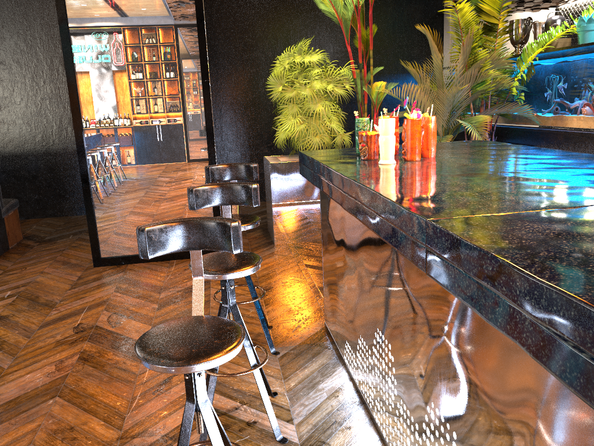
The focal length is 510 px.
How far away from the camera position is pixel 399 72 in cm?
780

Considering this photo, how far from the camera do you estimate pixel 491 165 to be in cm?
217

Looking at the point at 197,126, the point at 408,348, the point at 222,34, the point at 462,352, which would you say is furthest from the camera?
the point at 222,34

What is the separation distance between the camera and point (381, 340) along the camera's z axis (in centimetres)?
214

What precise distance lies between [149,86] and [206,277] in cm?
313

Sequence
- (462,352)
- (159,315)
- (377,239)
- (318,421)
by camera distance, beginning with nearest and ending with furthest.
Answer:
(462,352)
(377,239)
(318,421)
(159,315)

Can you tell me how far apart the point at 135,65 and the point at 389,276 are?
3633mm

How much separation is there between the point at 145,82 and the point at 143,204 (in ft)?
3.73

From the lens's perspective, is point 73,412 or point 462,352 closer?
point 462,352

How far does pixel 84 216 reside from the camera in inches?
293

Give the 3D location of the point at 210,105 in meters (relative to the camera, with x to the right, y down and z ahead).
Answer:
(-0.81, -1.09, 4.82)

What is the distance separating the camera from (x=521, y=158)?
2.32 meters

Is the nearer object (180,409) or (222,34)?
(180,409)

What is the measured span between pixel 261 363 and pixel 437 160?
1227mm

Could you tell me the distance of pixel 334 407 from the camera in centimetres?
252

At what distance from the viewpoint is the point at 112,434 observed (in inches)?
94.4

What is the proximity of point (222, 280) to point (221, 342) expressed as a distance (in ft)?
2.67

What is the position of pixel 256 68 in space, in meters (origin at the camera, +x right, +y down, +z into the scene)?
(-0.59, -2.24, 7.47)

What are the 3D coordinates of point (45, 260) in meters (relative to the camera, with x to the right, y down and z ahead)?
(-2.59, 0.39, 5.30)

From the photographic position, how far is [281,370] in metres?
2.89

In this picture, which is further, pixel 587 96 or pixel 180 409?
pixel 587 96

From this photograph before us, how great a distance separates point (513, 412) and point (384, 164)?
54.2 inches

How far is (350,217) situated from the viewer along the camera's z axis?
250 centimetres
